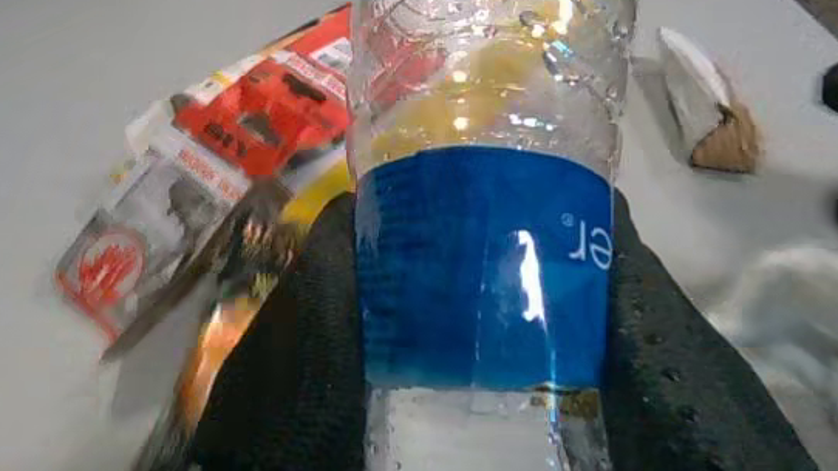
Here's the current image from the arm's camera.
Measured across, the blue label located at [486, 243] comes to 3 cm.
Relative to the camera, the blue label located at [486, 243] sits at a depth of 6 cm.
